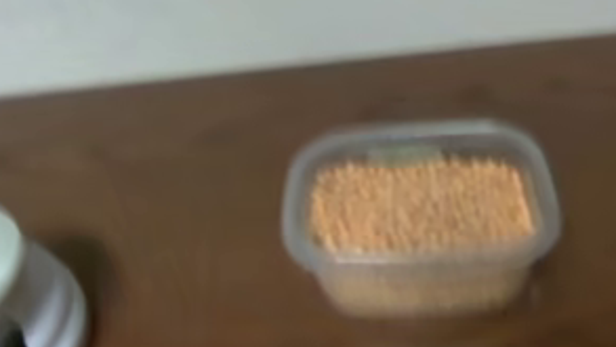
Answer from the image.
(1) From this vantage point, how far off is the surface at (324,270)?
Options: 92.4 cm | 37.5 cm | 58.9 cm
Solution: 37.5 cm
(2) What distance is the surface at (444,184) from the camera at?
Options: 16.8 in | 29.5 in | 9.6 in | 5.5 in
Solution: 16.8 in
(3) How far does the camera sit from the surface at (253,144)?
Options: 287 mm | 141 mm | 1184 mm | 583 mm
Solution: 583 mm
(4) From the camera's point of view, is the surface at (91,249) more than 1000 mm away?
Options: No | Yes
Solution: No
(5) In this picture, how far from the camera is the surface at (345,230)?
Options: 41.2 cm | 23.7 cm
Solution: 41.2 cm
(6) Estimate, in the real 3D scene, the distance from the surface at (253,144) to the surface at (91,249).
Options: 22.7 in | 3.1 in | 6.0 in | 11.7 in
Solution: 6.0 in
